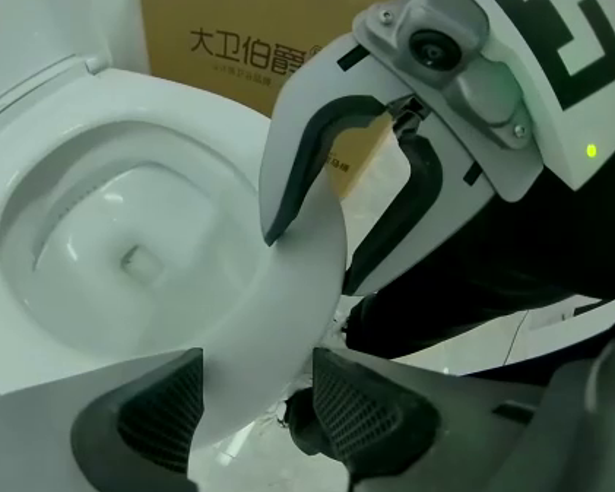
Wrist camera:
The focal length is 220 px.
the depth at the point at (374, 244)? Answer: 11.7 centimeters
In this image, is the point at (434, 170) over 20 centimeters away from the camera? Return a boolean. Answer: false
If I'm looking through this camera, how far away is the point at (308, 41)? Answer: 39.8 centimeters
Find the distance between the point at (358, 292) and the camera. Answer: 12.7 centimeters
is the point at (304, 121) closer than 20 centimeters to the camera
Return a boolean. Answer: true
